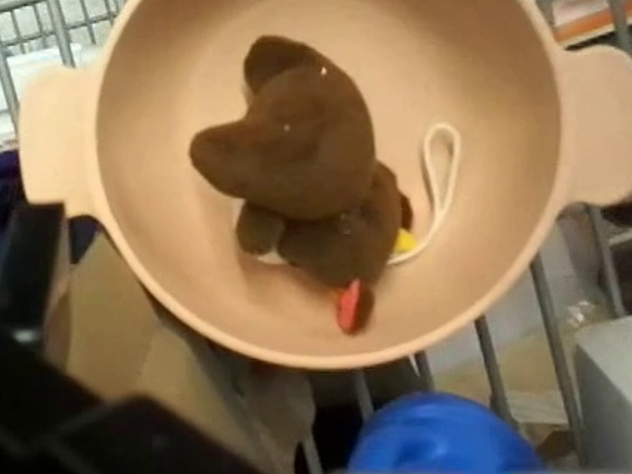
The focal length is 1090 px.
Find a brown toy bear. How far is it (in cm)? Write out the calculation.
Location: (284, 159)
Edge pixels: (252, 253), (367, 110)
Span in the image = √((367 − 252)² + (253 − 110)²) = 184 px
Real span ≈ 4.6 cm
Distance from the camera = focal length × real span ÷ span in the image = 1090 × 4.6 ÷ 184 = 27.2 cm
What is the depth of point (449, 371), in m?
0.340
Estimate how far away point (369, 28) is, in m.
0.301
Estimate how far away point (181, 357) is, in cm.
26.7
